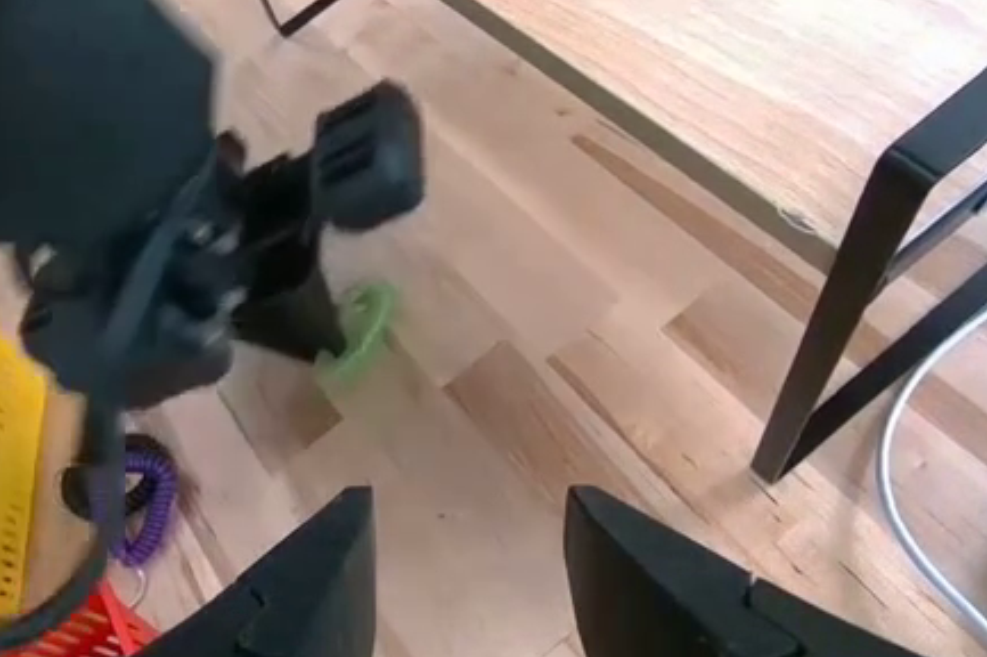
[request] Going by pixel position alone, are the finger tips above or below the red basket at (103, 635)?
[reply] Above.
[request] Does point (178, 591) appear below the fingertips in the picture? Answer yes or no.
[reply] Yes.
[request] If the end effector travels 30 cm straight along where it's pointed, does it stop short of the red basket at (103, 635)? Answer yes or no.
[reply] No.
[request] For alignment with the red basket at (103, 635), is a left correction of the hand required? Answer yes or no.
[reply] Yes.
